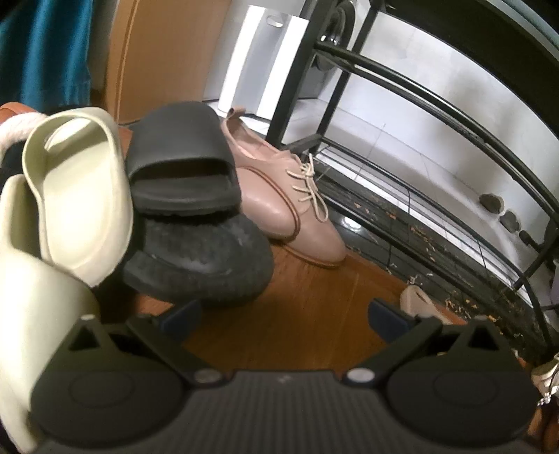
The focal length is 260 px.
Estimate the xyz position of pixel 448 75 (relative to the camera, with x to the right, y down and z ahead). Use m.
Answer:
(1.030, -1.012, 1.128)

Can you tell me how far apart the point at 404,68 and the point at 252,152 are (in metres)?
1.54

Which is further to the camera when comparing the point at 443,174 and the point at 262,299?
the point at 443,174

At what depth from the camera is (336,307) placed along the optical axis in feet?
0.97

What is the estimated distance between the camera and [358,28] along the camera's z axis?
1194 millimetres

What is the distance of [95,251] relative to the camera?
134 mm

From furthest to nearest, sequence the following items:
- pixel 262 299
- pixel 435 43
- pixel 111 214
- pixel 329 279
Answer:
pixel 435 43 > pixel 329 279 > pixel 262 299 > pixel 111 214

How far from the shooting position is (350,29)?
1143mm

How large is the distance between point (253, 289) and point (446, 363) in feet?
0.50

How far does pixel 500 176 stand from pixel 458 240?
48.18 inches

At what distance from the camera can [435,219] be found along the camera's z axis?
0.64 metres

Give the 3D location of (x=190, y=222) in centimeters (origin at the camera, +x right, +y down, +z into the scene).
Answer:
(-7.6, -1.2, 20.1)

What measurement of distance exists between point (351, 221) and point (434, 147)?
1383 mm

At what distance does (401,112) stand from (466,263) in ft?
4.11

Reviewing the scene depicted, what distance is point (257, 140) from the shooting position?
1.108 ft

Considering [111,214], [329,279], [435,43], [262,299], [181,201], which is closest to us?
[111,214]

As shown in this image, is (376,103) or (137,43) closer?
(137,43)

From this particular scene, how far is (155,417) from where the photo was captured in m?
0.04

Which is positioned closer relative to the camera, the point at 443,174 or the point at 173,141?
the point at 173,141

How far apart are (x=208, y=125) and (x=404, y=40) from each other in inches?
65.66

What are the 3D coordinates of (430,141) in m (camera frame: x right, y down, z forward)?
(0.941, -0.618, 1.388)

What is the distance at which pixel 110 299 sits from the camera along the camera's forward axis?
0.20 meters

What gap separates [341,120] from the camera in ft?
3.93
